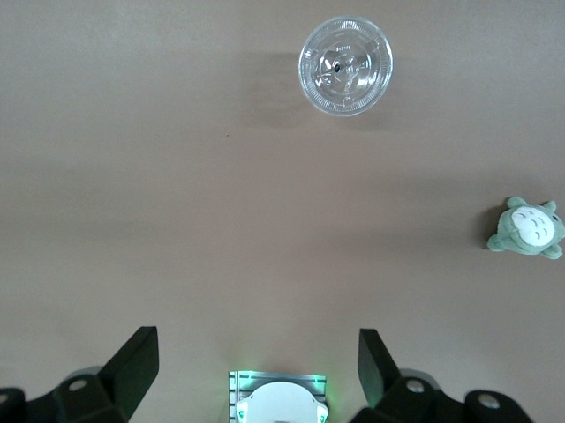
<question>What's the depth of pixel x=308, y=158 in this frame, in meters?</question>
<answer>I'd estimate 0.532 meters.</answer>
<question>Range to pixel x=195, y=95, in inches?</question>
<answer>Somewhere near 19.8 inches.</answer>
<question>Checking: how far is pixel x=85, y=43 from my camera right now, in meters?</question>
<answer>Roughly 0.481 meters.</answer>
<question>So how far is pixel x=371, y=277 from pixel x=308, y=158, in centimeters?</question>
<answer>I'd say 24.0 centimeters.</answer>
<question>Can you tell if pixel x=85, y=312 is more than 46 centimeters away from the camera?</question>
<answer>yes</answer>
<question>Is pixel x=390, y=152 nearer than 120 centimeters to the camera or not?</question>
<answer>yes</answer>
